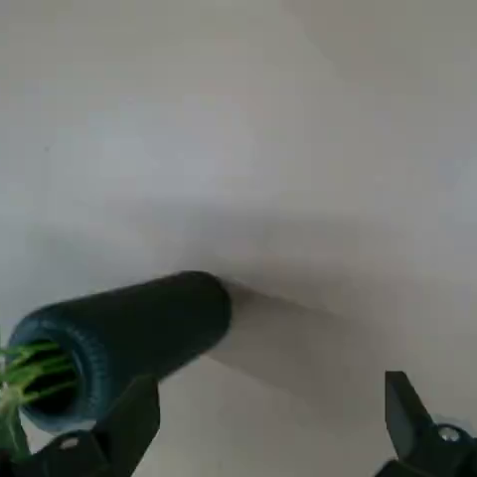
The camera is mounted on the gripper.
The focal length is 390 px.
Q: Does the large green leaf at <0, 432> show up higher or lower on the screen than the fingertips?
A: Lower.
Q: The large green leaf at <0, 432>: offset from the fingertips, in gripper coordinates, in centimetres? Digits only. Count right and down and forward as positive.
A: (-18.5, 8.2, 8.5)
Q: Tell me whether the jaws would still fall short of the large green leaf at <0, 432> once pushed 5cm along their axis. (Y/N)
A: Y.
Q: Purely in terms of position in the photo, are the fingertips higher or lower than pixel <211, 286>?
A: Lower.
